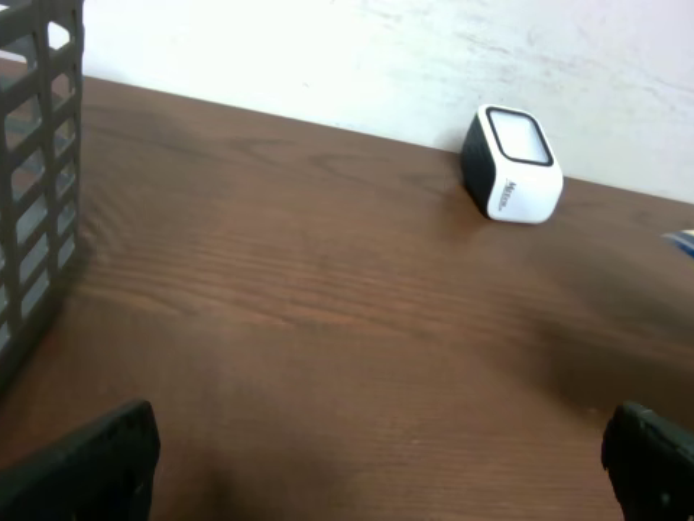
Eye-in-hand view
In the real world, how wide is the small white scanner? -> 12.1 cm
Say the depth of the small white scanner. -> 48.4 cm
